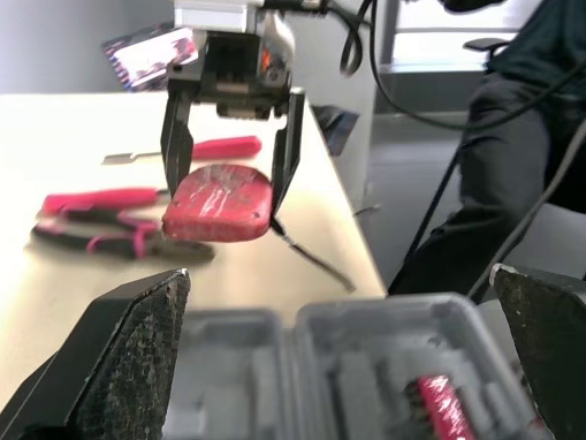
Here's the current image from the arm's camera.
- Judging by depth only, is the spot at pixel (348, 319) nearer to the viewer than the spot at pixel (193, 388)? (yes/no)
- No.
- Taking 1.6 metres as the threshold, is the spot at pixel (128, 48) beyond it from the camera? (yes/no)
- No.
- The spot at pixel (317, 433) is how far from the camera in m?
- Its depth is about 0.221 metres.
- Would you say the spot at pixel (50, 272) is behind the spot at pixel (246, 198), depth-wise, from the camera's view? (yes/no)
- Yes.
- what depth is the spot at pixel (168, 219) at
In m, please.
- It's 0.246 metres away.
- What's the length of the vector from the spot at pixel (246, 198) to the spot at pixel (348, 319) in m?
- It comes to 0.101 metres.
